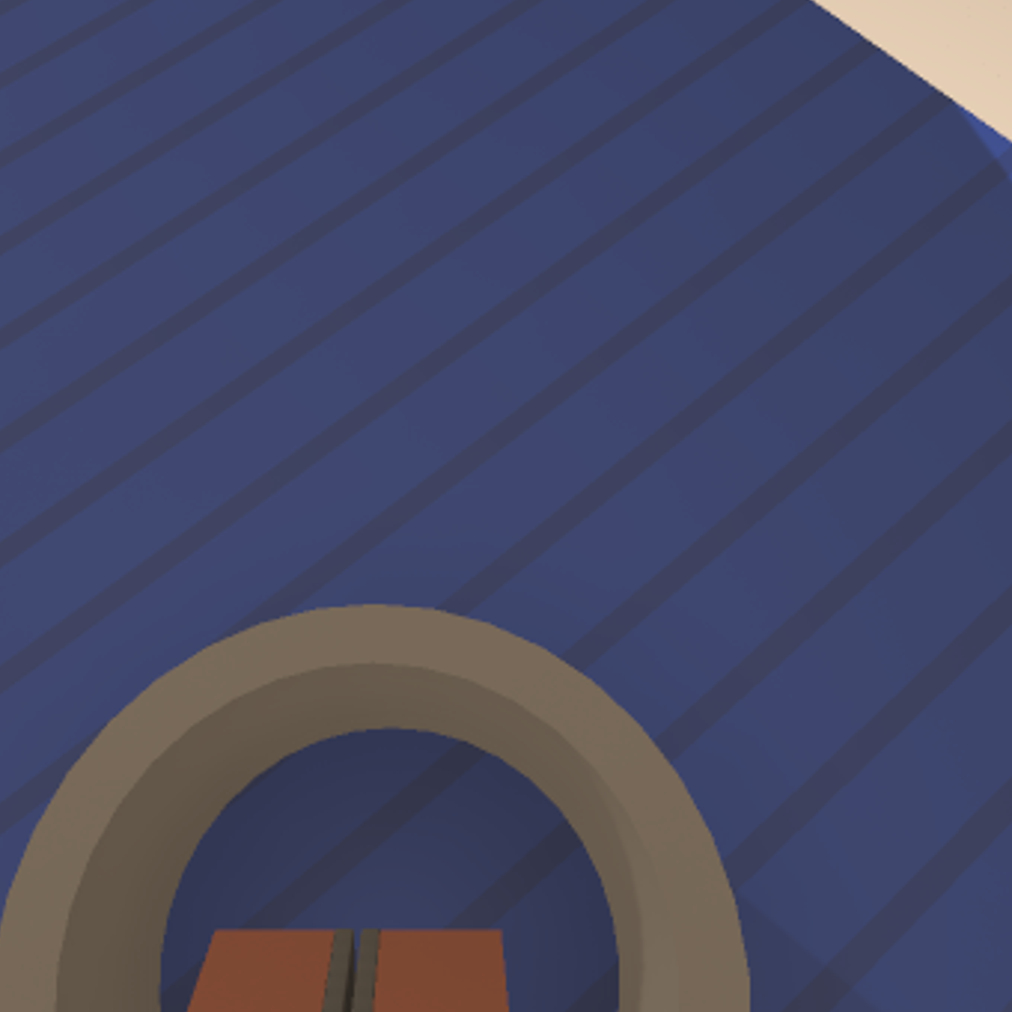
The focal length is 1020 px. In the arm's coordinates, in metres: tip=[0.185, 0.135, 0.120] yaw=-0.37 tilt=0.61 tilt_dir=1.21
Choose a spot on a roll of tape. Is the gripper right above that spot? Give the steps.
Roll of tape: pixel (281, 703)
Going straight down, the gripper lands at: (388, 967)
Error right in the picture: about -0.014 m
Error up in the picture: about 0.036 m
Picture right, in the arm's axes = (cos(yaw), sin(yaw)) = (cos(-0.37), sin(-0.37)) = (0.932, -0.362)
Picture up, in the arm's axes = (-sin(yaw), cos(yaw)) = (0.362, 0.932)
Move = error right * picture right + error up * picture up = -0.014 * (0.932, -0.362) + 0.036 * (0.362, 0.932) = (0.000, 0.039) m
Goal = tip + move = (0.185, 0.135) + (0.000, 0.039) = (0.185, 0.174) m
Distance to move = sqrt(0.000^2 + 0.039^2) = 0.039 m
Lined up (within 0.02 m)? 0.039 >= 0.02, so no
